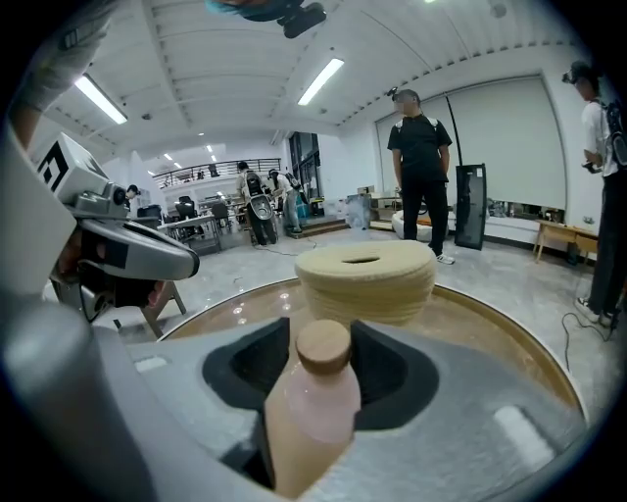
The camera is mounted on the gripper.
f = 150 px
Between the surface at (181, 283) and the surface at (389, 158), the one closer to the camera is the surface at (181, 283).
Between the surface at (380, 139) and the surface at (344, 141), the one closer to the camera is the surface at (380, 139).
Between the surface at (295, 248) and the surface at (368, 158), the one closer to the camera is the surface at (295, 248).
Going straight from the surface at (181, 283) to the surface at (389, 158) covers 16 feet.
